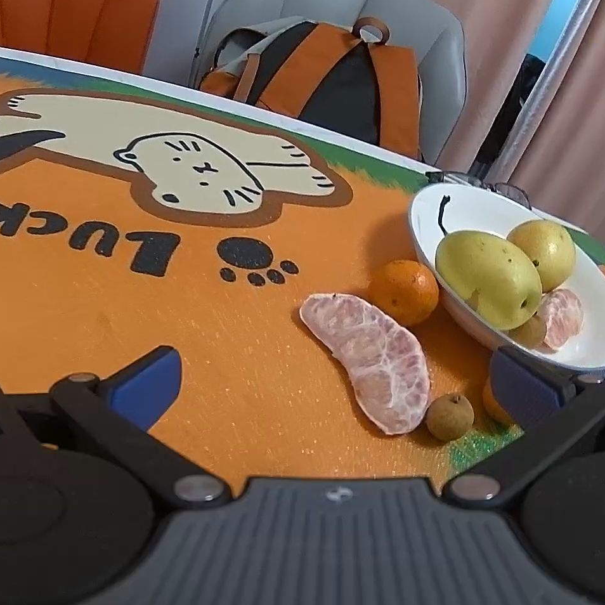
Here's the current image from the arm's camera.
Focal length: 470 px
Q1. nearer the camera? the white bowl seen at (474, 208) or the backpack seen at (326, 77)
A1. the white bowl

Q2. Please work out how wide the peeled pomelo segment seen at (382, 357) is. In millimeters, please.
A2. 42 mm

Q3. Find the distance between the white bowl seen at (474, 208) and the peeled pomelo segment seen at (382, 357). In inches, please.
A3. 8.2 in

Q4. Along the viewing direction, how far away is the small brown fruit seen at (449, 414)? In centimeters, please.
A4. 22.5 cm

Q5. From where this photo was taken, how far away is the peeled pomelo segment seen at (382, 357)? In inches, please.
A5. 9.9 in

